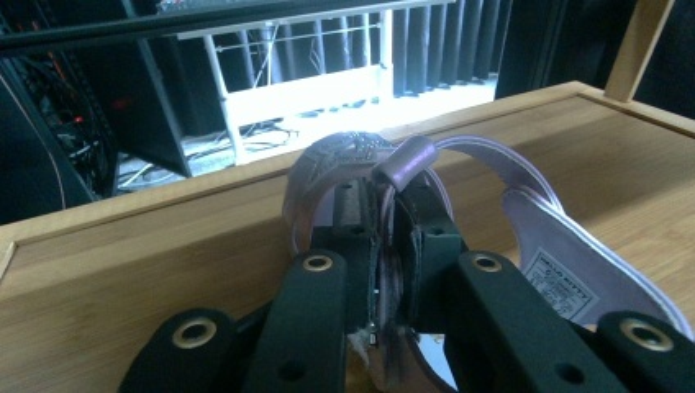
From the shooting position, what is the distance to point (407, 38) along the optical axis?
195.7 centimetres

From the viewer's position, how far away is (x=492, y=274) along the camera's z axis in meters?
0.068

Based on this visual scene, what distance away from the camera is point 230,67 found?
1843 mm

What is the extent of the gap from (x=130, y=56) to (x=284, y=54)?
2.444 ft

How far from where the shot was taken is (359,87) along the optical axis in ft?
6.052

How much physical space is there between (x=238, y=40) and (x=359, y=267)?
198.4 cm

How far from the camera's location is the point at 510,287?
0.065 m

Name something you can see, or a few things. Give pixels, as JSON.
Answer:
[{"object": "sole", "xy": [574, 277]}]

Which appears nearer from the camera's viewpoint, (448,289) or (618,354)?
(618,354)

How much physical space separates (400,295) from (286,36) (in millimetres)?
2026

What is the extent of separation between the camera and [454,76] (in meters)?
2.130

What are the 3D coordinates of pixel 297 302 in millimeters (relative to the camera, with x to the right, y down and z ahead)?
(-9, 18, 61)

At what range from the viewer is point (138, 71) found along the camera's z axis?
4.904 ft

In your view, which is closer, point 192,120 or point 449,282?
point 449,282

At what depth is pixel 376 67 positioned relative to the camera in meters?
1.864

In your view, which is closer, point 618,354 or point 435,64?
point 618,354

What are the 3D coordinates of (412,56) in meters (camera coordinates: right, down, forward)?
(0.368, -0.801, 2.022)

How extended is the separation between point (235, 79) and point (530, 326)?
2031 mm
